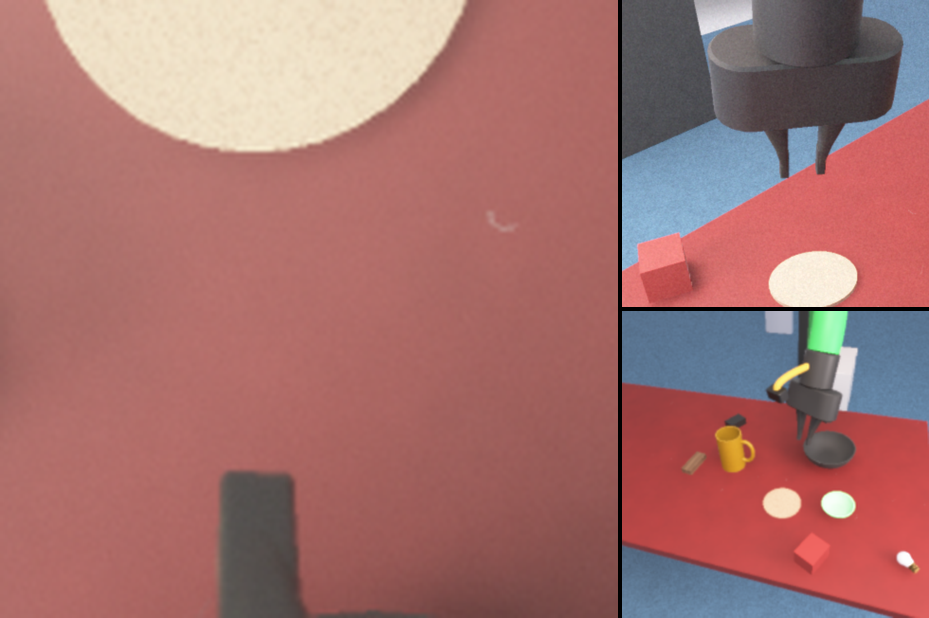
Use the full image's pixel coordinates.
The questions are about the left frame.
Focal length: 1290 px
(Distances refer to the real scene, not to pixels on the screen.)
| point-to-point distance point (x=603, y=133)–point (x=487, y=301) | 1.8 inches |
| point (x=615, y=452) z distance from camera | 12.0 inches |
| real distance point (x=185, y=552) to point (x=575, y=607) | 3.7 inches |
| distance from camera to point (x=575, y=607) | 12.3 inches |
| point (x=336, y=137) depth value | 11.4 inches |
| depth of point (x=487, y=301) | 11.7 inches |
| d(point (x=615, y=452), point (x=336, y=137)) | 3.8 inches |
